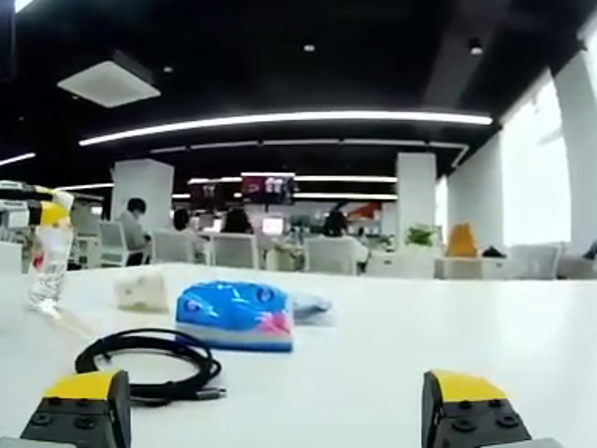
**Question:** The spot at pixel (56,28) — depth in centimetres? Format: JSON
**Answer:** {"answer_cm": 214}

**Question:** I'm trying to tell which is farther from the camera, the spot at pixel (237,95) or the spot at pixel (104,203). Format: JSON
**Answer:** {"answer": "spot at pixel (104,203)"}

**Question:** Which is farther from the spot the photo was taken from, the spot at pixel (251,75) or the spot at pixel (184,184)? Format: JSON
**Answer:** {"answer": "spot at pixel (184,184)"}

